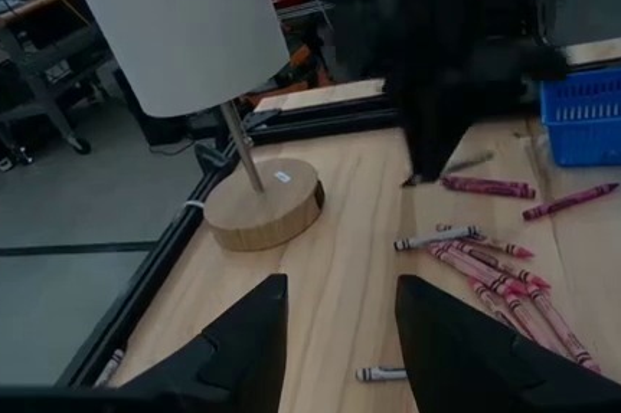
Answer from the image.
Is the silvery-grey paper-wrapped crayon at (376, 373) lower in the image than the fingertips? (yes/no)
yes
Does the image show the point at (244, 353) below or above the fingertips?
below
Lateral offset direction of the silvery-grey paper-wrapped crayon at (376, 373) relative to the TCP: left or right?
right
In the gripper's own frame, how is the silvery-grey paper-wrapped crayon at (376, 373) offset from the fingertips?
right: 4.3cm, then down: 17.0cm, then forward: 18.7cm
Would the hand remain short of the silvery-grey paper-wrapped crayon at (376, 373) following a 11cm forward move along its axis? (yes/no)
yes
